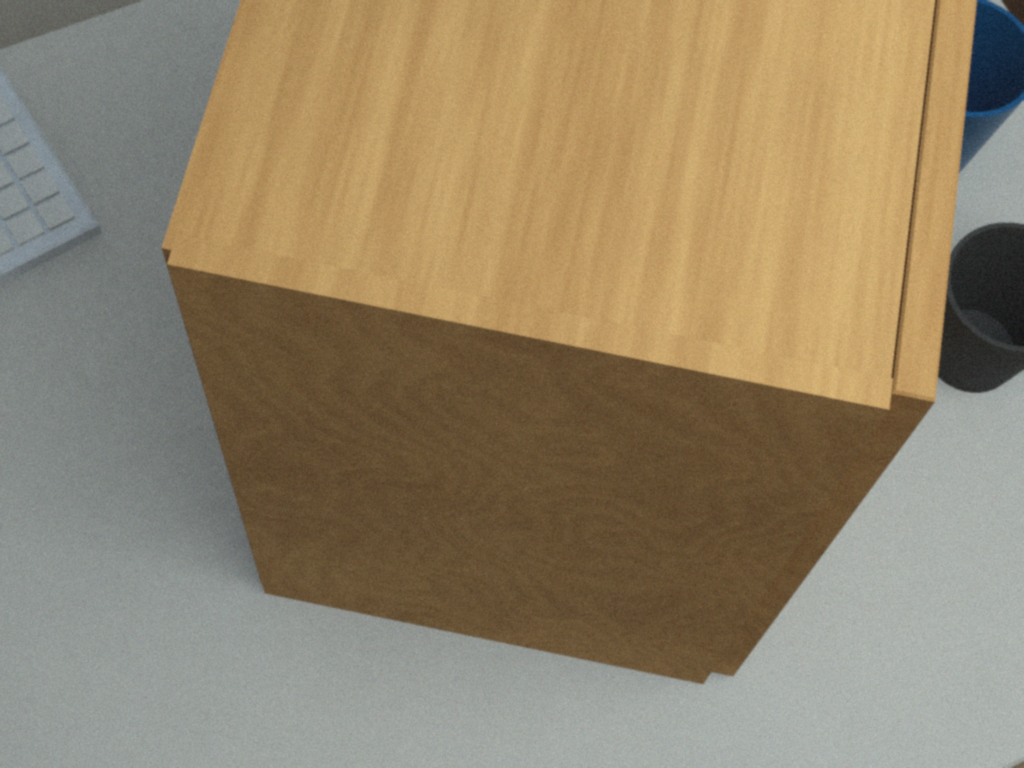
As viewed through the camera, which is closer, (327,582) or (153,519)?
(327,582)

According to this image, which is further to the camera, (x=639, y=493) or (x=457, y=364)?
(x=639, y=493)

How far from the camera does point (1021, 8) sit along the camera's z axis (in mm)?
1556

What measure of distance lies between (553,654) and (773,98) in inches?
15.51

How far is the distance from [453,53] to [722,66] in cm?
9.3

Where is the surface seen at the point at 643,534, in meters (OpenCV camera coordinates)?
(0.054, 0.061, 0.687)

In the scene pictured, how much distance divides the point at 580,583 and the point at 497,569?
1.52 inches

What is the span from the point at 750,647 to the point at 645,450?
0.255m

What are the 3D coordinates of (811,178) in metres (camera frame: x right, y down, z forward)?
(0.101, -0.069, 0.567)

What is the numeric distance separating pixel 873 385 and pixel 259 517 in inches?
13.08

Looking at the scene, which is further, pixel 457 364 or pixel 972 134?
pixel 972 134

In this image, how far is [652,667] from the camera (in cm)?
87.1

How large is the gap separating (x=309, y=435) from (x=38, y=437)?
0.314m

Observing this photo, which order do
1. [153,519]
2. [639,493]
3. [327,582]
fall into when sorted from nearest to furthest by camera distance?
[639,493]
[327,582]
[153,519]

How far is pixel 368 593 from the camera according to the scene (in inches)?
33.41

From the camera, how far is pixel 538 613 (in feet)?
2.695

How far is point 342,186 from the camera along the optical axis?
0.556 meters

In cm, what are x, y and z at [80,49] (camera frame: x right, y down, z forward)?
(-26.1, -20.2, 101.5)

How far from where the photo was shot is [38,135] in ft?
3.197

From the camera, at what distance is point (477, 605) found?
830 millimetres

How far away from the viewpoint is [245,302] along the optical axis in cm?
55.6

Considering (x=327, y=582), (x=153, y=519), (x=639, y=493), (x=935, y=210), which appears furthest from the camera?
(x=153, y=519)

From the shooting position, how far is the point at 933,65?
0.588m
